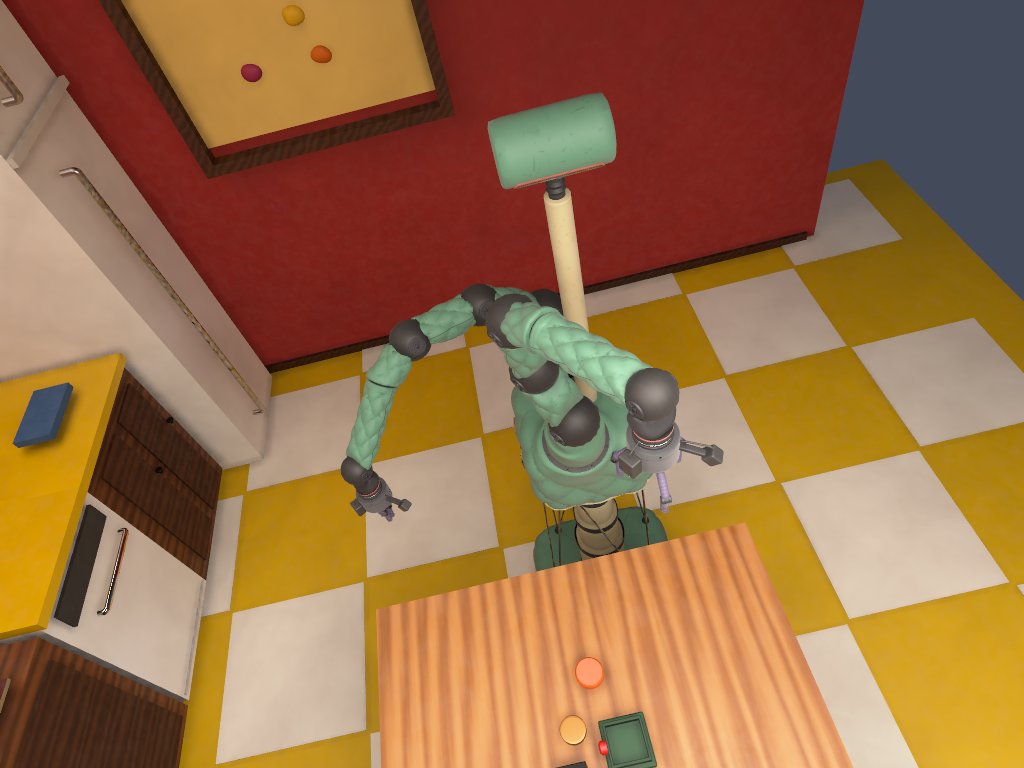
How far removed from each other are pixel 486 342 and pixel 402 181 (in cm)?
98.1

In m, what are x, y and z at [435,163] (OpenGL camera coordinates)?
(-0.343, 0.988, -2.968)

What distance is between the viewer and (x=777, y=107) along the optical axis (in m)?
3.036

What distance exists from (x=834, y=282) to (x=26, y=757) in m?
3.743

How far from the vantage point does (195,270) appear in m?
3.122

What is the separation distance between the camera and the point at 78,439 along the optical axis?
2406mm

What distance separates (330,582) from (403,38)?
7.285 feet

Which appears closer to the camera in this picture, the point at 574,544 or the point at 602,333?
the point at 574,544

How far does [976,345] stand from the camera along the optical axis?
9.941 ft

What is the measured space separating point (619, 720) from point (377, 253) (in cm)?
246.1

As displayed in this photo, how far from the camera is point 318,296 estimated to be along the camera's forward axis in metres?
3.422

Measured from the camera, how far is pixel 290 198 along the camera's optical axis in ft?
9.779

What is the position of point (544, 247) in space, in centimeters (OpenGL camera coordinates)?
(16.8, 70.5, -342.2)

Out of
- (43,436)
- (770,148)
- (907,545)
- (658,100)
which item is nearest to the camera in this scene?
(43,436)

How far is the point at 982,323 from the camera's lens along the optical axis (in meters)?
3.107

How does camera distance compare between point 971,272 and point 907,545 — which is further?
point 971,272

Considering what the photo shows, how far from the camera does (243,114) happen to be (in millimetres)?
2596

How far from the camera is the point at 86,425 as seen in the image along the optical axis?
2.445m

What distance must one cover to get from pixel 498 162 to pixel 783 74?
95.33 inches

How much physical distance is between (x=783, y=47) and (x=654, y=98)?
57.0cm

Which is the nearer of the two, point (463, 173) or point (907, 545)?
point (907, 545)

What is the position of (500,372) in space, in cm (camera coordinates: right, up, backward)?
(-6.0, 6.0, -344.1)

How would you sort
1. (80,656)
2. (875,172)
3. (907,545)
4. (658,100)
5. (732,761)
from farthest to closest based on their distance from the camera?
1. (875,172)
2. (658,100)
3. (907,545)
4. (80,656)
5. (732,761)
